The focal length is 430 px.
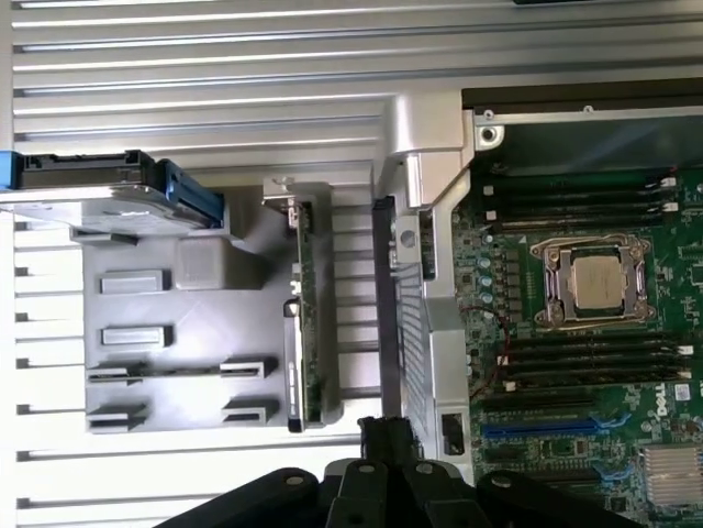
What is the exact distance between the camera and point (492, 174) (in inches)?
13.81

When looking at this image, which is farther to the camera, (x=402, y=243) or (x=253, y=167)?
(x=253, y=167)

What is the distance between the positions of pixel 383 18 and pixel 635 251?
300 millimetres

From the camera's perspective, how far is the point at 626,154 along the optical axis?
306 millimetres

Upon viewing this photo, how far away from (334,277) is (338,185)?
82 mm

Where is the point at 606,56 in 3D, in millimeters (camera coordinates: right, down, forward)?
(233, -193, 389)

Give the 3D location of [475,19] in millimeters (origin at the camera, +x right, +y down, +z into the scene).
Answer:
(114, -229, 393)

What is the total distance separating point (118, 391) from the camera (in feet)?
1.189

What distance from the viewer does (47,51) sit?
1.291 ft

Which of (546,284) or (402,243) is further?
(546,284)

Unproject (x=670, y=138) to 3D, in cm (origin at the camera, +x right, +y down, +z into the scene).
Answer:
(19.8, -8.1, 26.4)

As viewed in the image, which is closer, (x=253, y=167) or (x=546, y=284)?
(x=546, y=284)

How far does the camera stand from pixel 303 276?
0.987ft

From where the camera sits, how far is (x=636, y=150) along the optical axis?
0.295 metres

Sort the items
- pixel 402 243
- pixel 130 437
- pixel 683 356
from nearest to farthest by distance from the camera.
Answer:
pixel 402 243
pixel 683 356
pixel 130 437

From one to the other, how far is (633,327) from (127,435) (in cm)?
44.1

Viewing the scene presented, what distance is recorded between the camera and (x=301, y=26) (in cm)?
39.2

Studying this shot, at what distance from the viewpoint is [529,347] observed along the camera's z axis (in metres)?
0.354

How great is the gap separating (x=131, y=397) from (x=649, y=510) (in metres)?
0.439

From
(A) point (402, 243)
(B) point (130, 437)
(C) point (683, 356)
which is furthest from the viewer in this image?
(B) point (130, 437)

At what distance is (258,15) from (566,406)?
435 millimetres

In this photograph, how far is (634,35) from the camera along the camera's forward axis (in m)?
0.390

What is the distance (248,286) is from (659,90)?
0.920 feet
